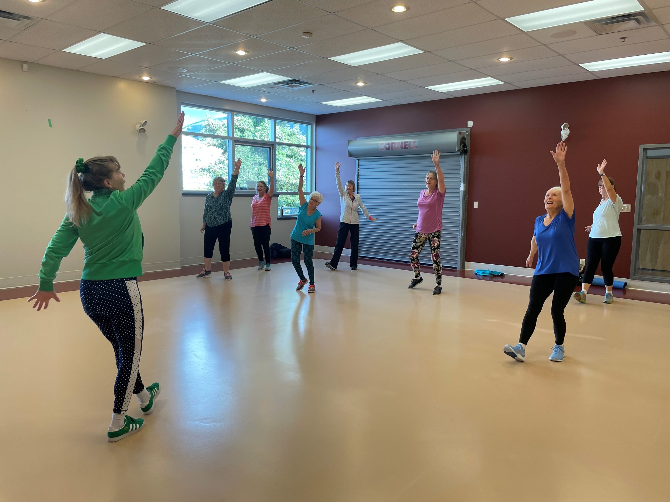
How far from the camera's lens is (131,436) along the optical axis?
2578mm

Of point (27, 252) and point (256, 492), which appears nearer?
point (256, 492)

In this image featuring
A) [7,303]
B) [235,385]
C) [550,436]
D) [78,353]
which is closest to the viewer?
[550,436]

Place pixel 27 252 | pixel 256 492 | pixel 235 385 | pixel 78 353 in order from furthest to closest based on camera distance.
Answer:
pixel 27 252 > pixel 78 353 > pixel 235 385 > pixel 256 492

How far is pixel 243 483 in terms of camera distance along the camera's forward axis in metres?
2.17

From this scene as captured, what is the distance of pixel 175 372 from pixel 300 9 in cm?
341

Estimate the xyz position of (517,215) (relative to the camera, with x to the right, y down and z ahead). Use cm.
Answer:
(306, -60, 801)

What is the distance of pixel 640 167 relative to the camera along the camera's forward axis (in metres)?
6.76

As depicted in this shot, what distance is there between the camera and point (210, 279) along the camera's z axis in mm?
7211

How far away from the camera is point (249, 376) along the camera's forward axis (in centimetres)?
341

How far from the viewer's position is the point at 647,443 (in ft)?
8.36

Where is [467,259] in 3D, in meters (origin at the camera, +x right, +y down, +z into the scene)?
(2.40, 0.15, 8.64)

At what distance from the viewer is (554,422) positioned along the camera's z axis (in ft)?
9.11

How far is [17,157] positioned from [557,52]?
7.01 metres

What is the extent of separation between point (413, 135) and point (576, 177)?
291 centimetres

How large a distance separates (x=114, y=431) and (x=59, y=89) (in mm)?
5868

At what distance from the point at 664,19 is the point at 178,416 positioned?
562cm

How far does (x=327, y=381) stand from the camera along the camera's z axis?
131 inches

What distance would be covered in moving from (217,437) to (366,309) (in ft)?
9.99

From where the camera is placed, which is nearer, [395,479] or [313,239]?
[395,479]

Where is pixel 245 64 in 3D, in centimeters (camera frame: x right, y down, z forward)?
(-122, -252, 646)

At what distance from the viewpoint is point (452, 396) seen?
311 centimetres

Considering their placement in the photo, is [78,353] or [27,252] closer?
[78,353]
